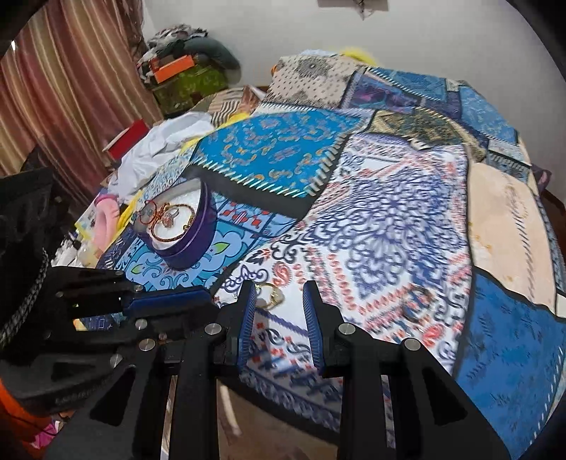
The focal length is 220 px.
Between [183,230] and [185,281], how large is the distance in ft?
0.17

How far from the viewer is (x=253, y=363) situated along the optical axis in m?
0.11

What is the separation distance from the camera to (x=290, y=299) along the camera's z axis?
134mm

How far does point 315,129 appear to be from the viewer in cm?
30.3

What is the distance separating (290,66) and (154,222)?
571 millimetres

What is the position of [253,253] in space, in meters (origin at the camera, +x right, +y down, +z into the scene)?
(-0.017, 0.015, 0.162)

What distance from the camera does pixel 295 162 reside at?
0.26m

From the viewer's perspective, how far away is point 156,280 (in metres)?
0.20

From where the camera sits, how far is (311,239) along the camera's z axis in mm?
152

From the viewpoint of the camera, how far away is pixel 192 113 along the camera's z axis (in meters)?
0.86

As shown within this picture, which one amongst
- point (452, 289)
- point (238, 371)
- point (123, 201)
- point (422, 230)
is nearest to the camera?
point (238, 371)

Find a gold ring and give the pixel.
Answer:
(274, 295)

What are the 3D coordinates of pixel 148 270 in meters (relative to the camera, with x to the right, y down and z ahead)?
(-0.139, 0.040, 0.209)

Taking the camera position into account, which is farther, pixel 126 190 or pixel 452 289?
pixel 126 190

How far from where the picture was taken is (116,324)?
170 millimetres

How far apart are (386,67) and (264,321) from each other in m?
1.48

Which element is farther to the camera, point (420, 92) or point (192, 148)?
point (420, 92)

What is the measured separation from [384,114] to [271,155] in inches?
10.01
